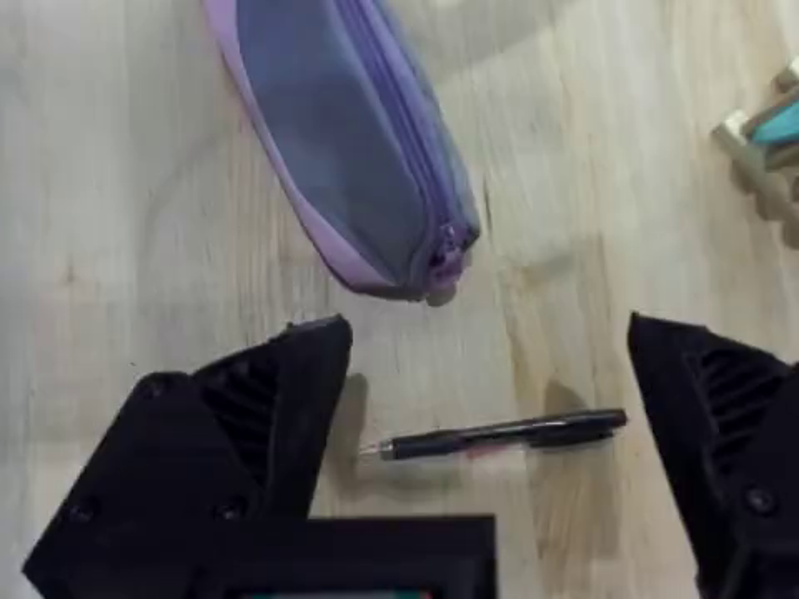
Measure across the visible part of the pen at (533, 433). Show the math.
True size ≈ 14.0 cm
Edges: (365, 457), (626, 421)
Apparent size = √((626 − 365)² + (457 − 421)²) = 263 px
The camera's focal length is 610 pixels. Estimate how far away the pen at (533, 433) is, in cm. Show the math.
Distance from the camera = focal length × true size / apparent size = 610 × 14.0 / 263 = 32.5 cm
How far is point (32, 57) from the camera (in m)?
0.307
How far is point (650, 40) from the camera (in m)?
0.395
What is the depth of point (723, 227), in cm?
38.1
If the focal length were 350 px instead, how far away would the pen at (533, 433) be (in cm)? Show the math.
Distance from the camera = focal length × true size / apparent size = 350 × 14.0 / 263 = 18.6 cm
